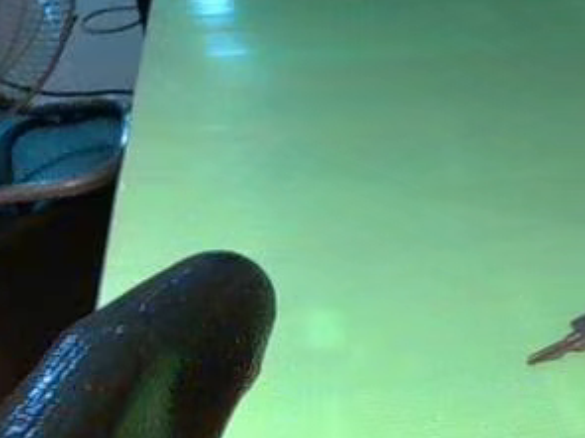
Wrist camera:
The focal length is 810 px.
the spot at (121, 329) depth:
8.0 centimeters
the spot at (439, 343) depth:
36.7 centimeters
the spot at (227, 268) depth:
9.7 centimeters
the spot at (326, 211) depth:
45.9 centimeters
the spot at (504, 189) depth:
46.2 centimeters
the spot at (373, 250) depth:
42.6 centimeters
